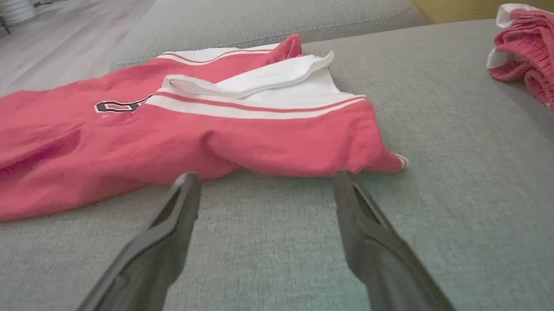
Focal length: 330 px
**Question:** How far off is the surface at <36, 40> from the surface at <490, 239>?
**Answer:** ~274.7 cm

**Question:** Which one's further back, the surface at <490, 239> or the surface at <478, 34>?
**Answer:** the surface at <478, 34>

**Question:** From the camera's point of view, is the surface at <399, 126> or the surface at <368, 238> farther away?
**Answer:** the surface at <399, 126>

